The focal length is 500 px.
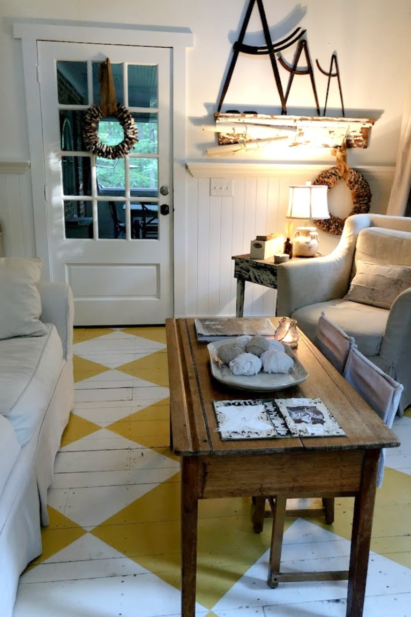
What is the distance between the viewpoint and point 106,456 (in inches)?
81.6

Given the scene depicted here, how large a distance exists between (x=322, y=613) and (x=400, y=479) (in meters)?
0.76

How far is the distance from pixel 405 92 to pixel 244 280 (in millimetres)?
1807

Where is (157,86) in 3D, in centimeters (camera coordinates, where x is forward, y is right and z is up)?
(335, -32, 149)

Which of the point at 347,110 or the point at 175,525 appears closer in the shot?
the point at 175,525

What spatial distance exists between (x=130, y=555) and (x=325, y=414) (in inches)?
30.9

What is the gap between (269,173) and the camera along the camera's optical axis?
3.56 metres

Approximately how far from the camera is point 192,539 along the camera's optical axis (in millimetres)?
1220

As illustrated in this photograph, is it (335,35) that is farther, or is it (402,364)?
(335,35)

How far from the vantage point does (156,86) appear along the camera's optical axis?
336 centimetres

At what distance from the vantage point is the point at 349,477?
1221 mm

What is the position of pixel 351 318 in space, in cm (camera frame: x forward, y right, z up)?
(248, 72, -5)

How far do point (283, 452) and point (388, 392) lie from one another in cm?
33

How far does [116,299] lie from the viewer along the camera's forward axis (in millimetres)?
3691

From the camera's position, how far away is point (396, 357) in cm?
232

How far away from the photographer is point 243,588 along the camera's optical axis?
145 cm

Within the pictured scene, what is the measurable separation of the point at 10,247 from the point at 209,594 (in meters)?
2.75

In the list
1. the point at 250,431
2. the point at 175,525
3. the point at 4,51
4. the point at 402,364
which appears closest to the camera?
the point at 250,431

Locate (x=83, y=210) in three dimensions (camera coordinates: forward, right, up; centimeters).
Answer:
(350, -85, 69)

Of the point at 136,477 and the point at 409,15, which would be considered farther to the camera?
the point at 409,15

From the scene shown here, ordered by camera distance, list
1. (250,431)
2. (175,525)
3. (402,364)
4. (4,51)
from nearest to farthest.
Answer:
1. (250,431)
2. (175,525)
3. (402,364)
4. (4,51)

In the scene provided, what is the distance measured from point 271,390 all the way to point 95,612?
2.53 feet

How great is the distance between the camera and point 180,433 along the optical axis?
1195 millimetres
